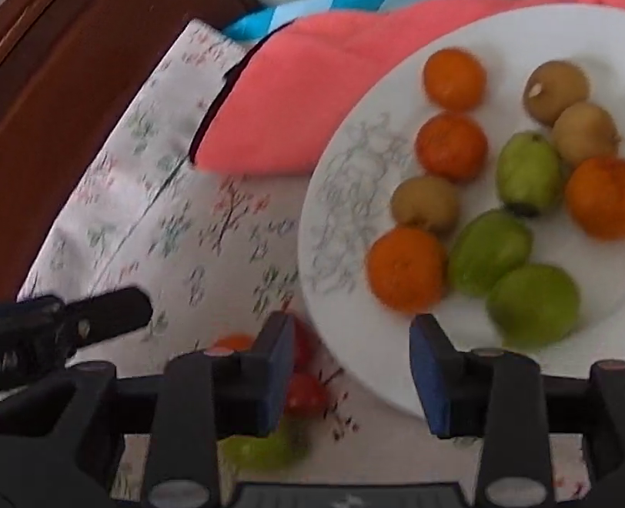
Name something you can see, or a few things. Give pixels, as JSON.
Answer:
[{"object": "red fruit", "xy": [305, 390]}]

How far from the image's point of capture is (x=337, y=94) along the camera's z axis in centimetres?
31.3

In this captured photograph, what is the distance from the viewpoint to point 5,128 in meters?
0.382

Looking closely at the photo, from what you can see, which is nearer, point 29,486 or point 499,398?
point 29,486

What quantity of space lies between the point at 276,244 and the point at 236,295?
35mm

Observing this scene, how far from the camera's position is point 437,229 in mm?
226

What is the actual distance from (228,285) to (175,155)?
153 millimetres

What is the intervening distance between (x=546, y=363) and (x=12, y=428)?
168mm

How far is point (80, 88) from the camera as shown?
0.419m

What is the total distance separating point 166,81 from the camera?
0.446 meters

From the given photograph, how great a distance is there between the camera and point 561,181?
204mm

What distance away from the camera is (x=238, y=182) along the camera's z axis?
14.28 inches

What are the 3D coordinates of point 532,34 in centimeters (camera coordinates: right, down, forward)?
(10.9, -10.8, 25.5)

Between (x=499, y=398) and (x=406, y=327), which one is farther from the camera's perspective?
(x=406, y=327)

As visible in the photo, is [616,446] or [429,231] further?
[429,231]

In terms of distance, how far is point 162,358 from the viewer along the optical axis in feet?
1.038

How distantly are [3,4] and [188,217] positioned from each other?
0.693ft

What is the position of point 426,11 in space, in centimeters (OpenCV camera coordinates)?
(6.6, -13.9, 30.7)
